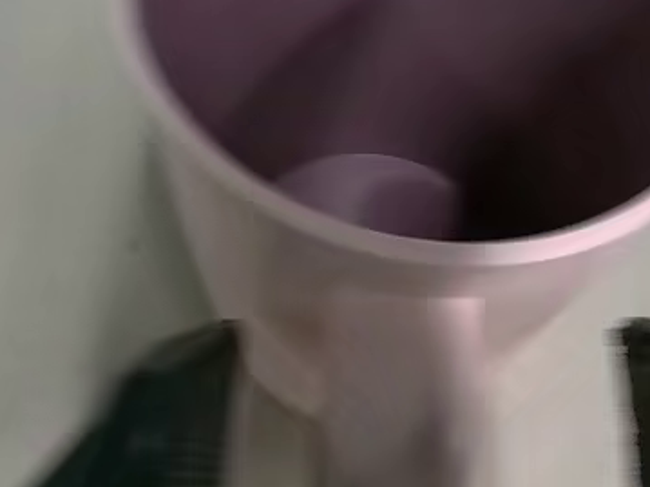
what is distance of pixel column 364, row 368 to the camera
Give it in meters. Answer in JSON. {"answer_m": 0.087}
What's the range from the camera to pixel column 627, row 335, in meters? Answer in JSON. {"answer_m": 0.096}
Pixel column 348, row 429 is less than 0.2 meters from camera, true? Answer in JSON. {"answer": true}
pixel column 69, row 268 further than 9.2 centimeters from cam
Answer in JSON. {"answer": true}
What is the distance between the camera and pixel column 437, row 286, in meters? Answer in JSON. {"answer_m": 0.086}
